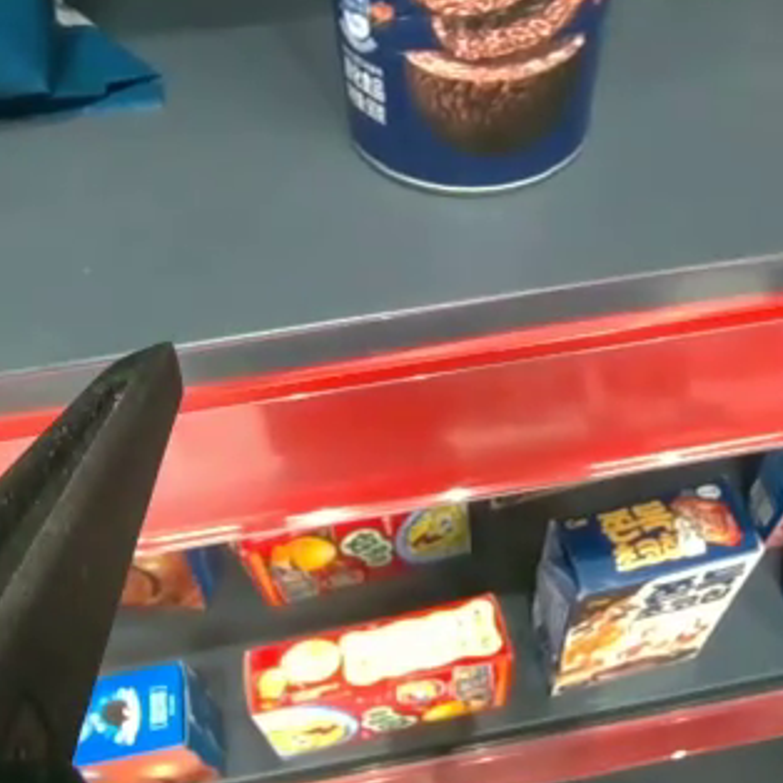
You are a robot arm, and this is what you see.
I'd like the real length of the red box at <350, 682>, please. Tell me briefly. From one end to the other, the red box at <350, 682> is roughly 149 millimeters.
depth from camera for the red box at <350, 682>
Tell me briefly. Measured from the camera, the red box at <350, 682> is 454 millimeters away.
